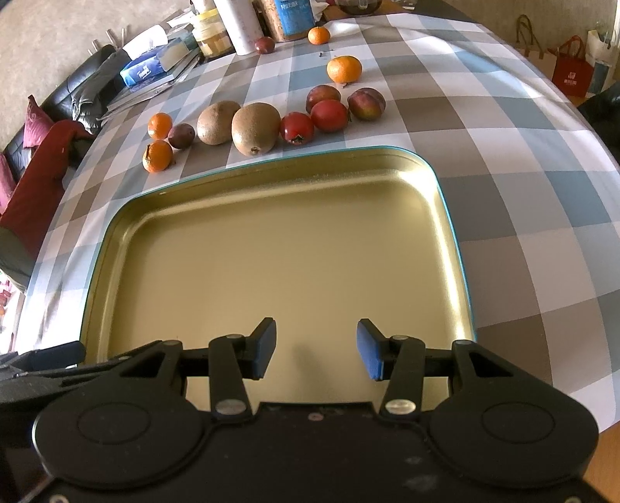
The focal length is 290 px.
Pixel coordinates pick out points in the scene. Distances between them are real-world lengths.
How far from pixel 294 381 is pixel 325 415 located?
0.130 m

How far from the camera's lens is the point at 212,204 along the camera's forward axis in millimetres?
256

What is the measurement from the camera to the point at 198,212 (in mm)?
256

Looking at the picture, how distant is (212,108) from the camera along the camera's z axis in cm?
27.8

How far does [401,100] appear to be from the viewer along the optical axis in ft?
0.935

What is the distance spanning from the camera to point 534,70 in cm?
28.5

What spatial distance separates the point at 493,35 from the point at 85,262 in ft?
2.532

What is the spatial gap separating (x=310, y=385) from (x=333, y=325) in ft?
0.138

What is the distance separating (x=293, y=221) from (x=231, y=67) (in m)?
0.407

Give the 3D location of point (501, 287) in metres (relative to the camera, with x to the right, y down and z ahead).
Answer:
(0.128, 0.024, 0.172)

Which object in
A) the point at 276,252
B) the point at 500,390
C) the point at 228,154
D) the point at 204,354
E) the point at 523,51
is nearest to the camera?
the point at 500,390

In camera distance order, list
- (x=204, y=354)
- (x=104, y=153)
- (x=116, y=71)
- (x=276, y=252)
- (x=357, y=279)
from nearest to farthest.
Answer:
(x=204, y=354), (x=357, y=279), (x=276, y=252), (x=104, y=153), (x=116, y=71)

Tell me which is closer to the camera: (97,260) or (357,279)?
(357,279)

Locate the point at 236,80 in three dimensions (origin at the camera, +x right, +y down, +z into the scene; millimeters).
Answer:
(-133, -284, 399)

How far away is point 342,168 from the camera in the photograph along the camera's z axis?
231mm

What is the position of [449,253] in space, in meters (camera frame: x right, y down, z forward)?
(0.090, 0.000, 0.185)

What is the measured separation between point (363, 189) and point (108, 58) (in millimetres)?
1175

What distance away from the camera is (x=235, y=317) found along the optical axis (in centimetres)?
20.3

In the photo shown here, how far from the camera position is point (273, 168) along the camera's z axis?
0.766 ft

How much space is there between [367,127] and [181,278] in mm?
228

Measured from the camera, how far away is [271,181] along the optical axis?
9.62 inches

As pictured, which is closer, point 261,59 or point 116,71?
point 261,59
